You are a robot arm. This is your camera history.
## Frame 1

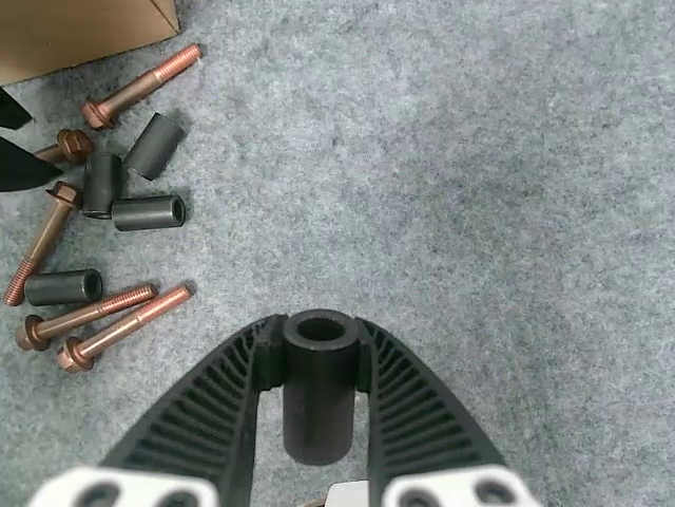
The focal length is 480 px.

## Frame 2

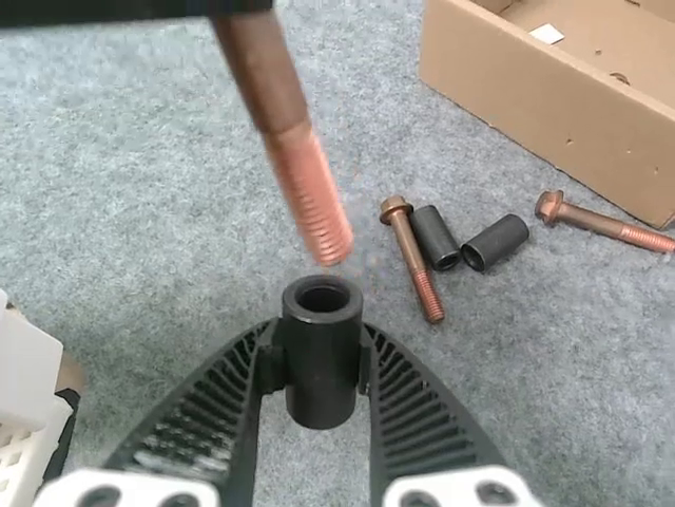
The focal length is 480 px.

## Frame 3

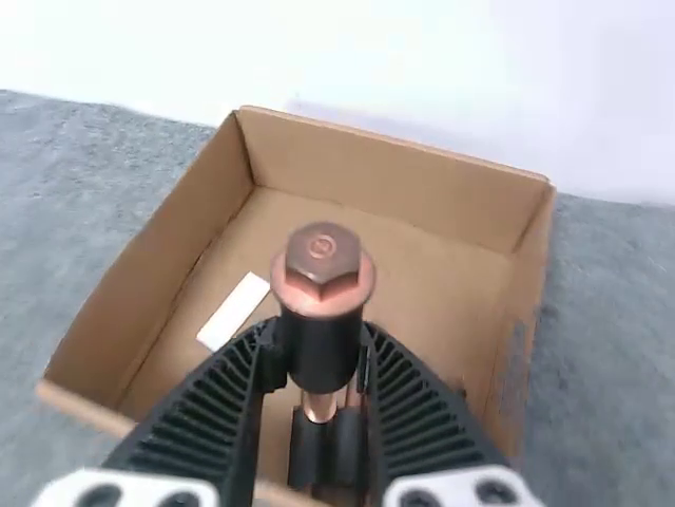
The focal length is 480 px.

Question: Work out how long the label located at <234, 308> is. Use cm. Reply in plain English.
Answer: Roughly 5.1 cm.

